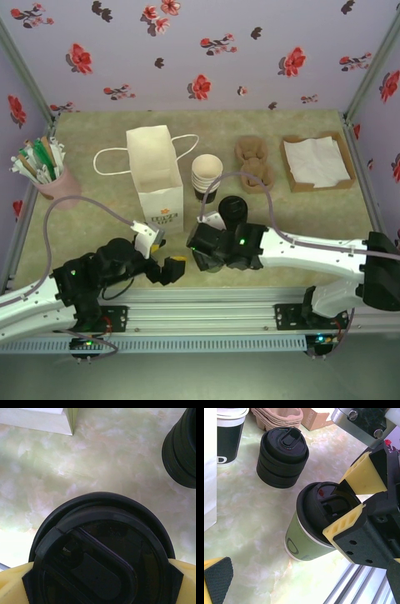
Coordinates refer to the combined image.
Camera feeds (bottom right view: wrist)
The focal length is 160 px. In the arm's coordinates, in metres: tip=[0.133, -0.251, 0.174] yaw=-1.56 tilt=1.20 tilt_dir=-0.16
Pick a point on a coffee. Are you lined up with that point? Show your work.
Coffee: pixel (301, 540)
Going straight down, the gripper lands at: (262, 595)
Error right in the image ≈ 0.026 m
Error up in the image ≈ 0.052 m
Image right, in the arm's axes = (cos(yaw), sin(yaw)) = (cos(-1.56), sin(-1.56)) = (0.011, -1.000)
Image up, in the arm's axes = (-sin(yaw), cos(yaw)) = (1.000, 0.011)
Move = error right · image right + error up · image up = 0.026 · (0.011, -1.000) + 0.052 · (1.000, 0.011) = (0.052, -0.025) m
New position = tip + move = (0.133, -0.251) + (0.052, -0.025) = (0.185, -0.276) m
Length of the move = √(0.052² + (-0.025)²) = 0.058 m
Lined up (within 0.02 m)? 0.058 ≥ 0.02, so no
